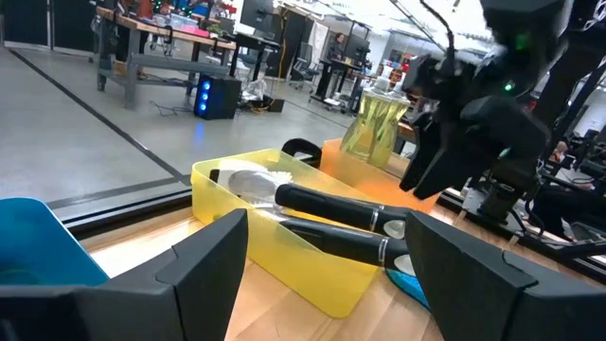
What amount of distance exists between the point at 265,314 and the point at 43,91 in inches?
142.04

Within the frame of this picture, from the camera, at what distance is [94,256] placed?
0.29 metres

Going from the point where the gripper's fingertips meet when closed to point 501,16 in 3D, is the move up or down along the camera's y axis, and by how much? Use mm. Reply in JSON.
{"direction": "up", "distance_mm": 152}

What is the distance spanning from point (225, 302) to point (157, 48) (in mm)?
3844

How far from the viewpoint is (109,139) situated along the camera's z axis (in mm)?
2331

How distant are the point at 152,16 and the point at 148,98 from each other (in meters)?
0.89

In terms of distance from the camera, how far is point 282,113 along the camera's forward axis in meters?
4.52

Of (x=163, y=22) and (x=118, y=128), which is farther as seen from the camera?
(x=163, y=22)

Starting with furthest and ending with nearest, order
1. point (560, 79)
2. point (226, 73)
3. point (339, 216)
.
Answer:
1. point (226, 73)
2. point (560, 79)
3. point (339, 216)

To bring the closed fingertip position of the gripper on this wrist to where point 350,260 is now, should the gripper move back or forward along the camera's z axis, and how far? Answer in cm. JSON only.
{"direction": "forward", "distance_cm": 20.6}

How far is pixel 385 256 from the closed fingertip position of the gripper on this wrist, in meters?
0.20

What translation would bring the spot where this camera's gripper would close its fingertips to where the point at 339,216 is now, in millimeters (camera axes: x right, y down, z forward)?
(31, 32, 256)

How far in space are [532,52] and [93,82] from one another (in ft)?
13.66

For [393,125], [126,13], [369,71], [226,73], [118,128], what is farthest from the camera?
[369,71]

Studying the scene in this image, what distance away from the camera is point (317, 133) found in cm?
408.6

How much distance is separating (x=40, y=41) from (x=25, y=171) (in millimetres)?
2824

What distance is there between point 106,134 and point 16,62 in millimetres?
1983

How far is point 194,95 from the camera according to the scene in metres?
3.86

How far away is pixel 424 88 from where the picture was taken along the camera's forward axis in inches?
11.92

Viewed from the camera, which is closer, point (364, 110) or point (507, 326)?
point (507, 326)

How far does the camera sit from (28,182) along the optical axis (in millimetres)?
1628

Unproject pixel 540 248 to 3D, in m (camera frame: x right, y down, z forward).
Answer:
(0.487, 0.156, 0.628)

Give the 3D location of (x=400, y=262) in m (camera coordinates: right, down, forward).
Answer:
(0.088, 0.083, 0.285)

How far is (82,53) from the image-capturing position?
378.0 centimetres

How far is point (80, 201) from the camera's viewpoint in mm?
1611

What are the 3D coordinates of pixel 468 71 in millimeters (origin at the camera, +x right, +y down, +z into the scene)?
(161, -100, 300)

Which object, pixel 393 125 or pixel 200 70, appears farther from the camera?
pixel 200 70
